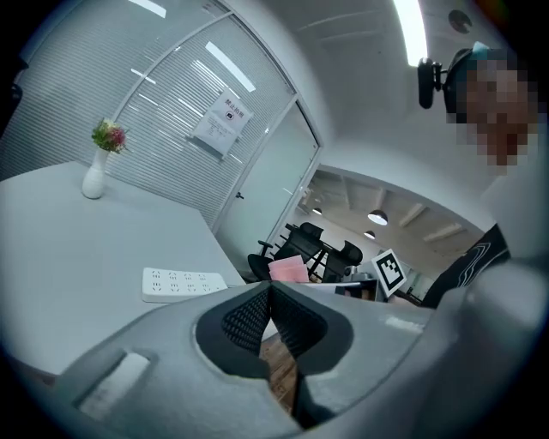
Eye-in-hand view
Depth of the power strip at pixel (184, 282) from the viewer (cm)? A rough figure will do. 28
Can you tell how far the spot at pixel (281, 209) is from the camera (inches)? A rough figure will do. 80
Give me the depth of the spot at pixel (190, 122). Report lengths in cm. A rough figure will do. 75
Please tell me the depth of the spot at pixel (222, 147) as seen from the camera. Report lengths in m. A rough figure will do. 1.01
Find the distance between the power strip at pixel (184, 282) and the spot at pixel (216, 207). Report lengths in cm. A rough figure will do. 104
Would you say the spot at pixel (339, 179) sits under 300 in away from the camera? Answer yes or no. yes
